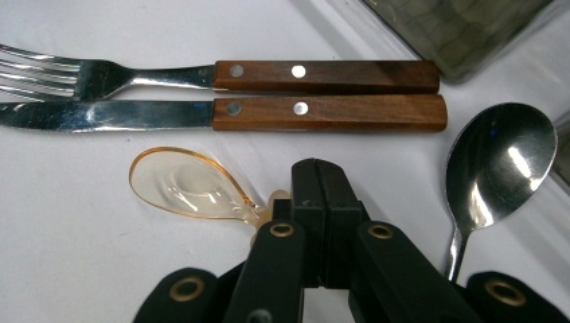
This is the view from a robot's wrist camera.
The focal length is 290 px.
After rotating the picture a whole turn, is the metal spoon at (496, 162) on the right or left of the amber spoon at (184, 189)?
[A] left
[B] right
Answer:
[B] right
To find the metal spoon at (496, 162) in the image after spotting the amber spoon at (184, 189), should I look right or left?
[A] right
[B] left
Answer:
[A] right
